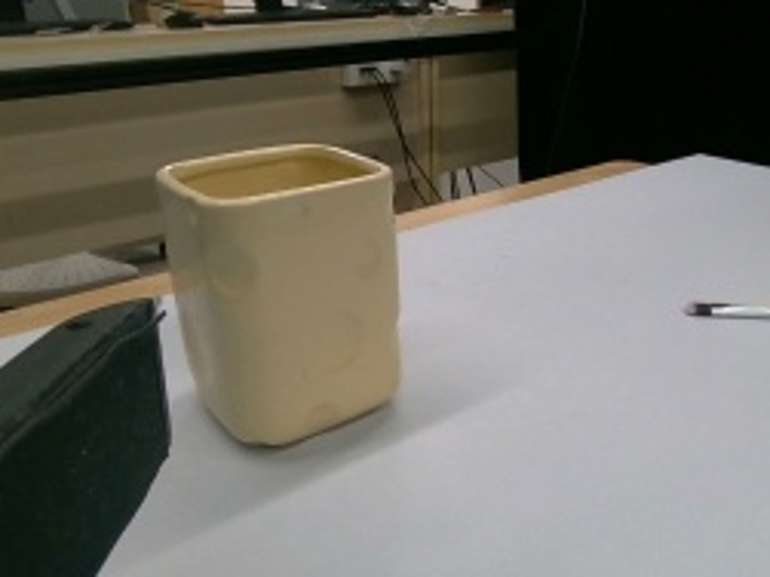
Input: Any idea how wide the cup is (mm)? No need to be exact. Answer in JSON.
Output: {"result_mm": 93}
Input: How big is the cup along its longest side (mm)? No need to be exact. Answer in JSON.
Output: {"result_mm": 132}
